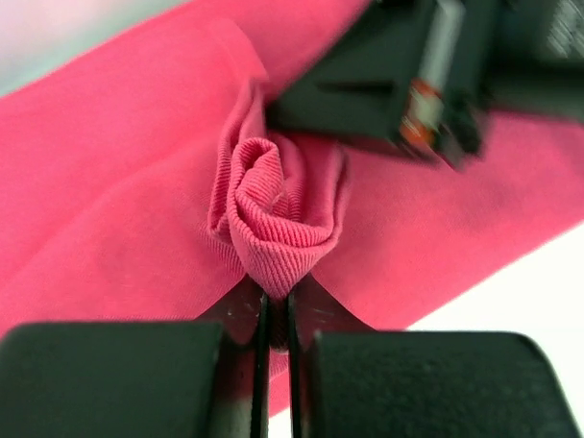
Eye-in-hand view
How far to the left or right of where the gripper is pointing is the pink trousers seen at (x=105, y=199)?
9.3 centimetres to the left
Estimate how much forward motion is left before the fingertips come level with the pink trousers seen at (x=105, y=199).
about 5.2 centimetres
